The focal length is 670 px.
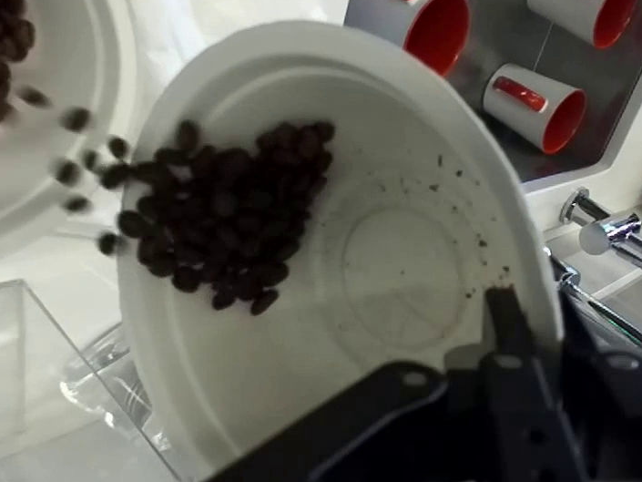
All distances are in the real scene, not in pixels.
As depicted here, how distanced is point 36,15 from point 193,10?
0.224 ft

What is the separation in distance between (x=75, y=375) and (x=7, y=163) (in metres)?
0.172

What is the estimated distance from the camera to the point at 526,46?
87.9 cm

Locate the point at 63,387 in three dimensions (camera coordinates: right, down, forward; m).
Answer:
(-0.153, 0.089, 0.422)

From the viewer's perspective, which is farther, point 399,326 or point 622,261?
point 622,261

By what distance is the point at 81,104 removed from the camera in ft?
0.937

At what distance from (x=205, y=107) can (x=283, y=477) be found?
0.129 m

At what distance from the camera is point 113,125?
0.925 feet

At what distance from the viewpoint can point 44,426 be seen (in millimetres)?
432

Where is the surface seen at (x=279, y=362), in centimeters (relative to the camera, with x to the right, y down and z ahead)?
(-1.4, 4.1, 23.0)

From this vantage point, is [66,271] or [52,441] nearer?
[66,271]

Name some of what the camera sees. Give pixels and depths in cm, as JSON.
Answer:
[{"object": "white bowl", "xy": [401, 202], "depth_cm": 19.6}]

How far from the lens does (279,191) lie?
0.690 feet

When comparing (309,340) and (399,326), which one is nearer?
(399,326)

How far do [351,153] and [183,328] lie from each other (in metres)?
0.081

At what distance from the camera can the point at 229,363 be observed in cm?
22.9

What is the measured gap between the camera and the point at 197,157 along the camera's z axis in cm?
20.7

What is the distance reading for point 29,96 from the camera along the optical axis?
0.293m
